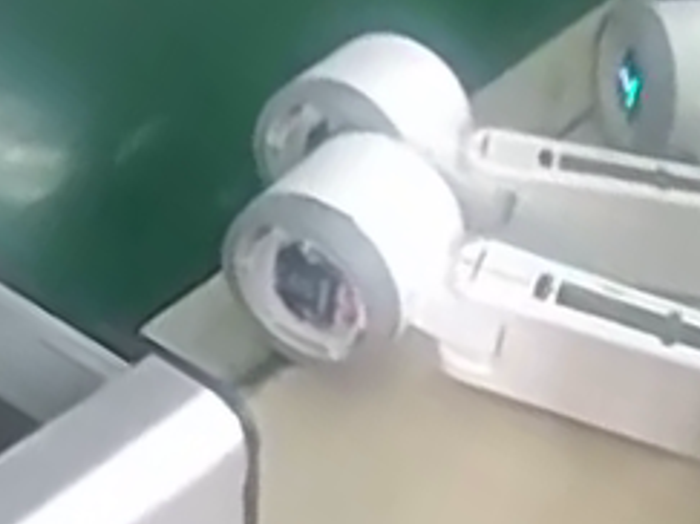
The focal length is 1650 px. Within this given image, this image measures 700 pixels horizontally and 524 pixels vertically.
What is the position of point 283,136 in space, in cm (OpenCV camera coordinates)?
(-2.2, -4.1, 54.6)

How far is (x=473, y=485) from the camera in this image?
0.470 metres

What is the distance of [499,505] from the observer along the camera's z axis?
0.466 metres

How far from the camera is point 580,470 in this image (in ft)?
1.572

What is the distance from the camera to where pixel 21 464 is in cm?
26.9

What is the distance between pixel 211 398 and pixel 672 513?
220mm

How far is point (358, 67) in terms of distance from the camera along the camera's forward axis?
0.534 meters

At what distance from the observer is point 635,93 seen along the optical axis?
587mm

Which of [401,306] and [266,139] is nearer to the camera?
[401,306]

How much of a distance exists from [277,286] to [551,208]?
9.2cm

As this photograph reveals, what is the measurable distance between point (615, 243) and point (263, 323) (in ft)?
0.378

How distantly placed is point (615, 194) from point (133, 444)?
27.5 centimetres

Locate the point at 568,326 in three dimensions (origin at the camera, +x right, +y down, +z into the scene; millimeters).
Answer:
(62, 18, 466)

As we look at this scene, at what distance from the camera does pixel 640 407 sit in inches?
18.65

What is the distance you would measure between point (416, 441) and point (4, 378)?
18.2 cm

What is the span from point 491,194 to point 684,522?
12.3 centimetres

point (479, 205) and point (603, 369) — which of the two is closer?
point (603, 369)

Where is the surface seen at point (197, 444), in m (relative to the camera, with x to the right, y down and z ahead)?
(-0.025, 0.030, 0.283)

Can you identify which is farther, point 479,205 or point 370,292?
point 479,205

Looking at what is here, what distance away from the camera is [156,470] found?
277mm

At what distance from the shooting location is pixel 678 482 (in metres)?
0.475
